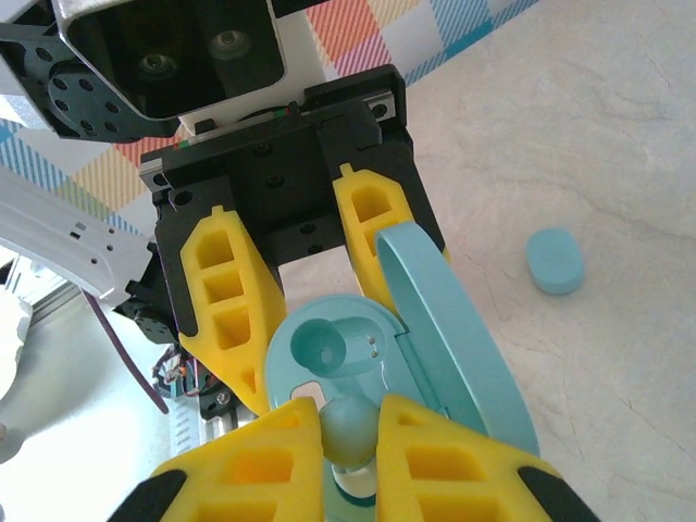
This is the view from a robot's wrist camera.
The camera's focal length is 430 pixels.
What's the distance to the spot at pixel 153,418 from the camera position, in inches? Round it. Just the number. 20
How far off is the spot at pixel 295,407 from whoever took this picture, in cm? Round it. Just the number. 8
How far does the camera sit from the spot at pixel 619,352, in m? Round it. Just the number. 0.32
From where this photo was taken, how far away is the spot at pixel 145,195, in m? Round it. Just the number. 0.70
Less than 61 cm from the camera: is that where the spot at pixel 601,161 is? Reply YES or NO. YES
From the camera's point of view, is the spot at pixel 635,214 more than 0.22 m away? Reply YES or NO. YES
